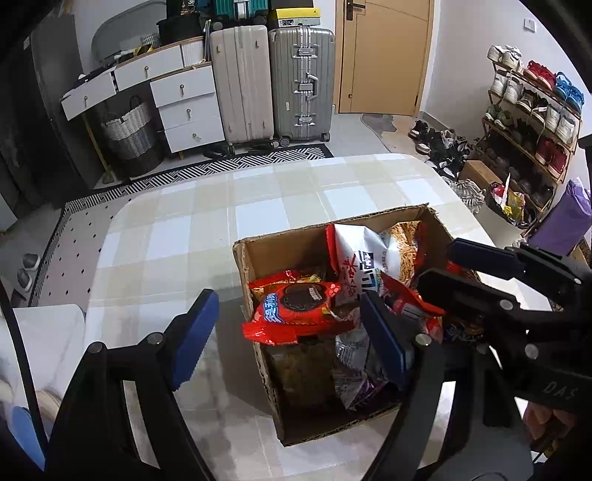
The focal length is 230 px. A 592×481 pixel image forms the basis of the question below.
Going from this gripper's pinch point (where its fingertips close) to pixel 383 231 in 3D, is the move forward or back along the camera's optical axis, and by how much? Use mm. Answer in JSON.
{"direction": "forward", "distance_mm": 91}

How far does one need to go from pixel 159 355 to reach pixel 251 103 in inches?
55.05

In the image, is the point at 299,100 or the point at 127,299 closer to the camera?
the point at 127,299

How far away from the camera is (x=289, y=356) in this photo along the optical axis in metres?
0.187

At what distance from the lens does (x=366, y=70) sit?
5.608 ft

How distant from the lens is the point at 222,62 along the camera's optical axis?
94.5 centimetres

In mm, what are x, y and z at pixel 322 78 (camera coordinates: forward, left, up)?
(1143, -188, 941)

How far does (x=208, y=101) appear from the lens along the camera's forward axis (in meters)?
1.126

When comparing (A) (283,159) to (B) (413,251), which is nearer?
(B) (413,251)

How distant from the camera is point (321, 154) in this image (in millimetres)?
1387

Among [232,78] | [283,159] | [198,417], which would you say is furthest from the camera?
[283,159]

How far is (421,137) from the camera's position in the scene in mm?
1634

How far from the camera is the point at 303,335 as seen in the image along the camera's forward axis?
0.467ft

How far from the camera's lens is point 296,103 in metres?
1.241

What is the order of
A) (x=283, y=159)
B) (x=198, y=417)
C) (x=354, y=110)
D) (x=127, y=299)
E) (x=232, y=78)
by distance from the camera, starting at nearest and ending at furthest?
(x=198, y=417) < (x=127, y=299) < (x=232, y=78) < (x=283, y=159) < (x=354, y=110)

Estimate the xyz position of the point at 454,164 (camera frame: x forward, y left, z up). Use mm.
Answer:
(1277, -1185, 498)

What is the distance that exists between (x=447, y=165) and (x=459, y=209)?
130.0 cm

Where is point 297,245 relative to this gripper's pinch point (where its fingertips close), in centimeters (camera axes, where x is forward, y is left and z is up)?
(9.4, -0.6, 2.3)

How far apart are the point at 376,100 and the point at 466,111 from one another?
968mm

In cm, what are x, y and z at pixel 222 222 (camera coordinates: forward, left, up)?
(37.2, 11.6, 1.8)

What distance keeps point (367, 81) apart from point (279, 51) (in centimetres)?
126.9

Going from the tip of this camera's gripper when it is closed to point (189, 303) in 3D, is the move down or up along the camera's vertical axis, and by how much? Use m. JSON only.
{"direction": "down", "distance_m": 0.061}

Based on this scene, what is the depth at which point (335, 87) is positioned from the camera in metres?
1.826

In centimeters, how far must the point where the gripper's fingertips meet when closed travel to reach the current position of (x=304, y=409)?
14.0

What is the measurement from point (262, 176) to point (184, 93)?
3.561ft

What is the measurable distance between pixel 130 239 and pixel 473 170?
1705 mm

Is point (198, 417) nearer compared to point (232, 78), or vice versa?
point (198, 417)
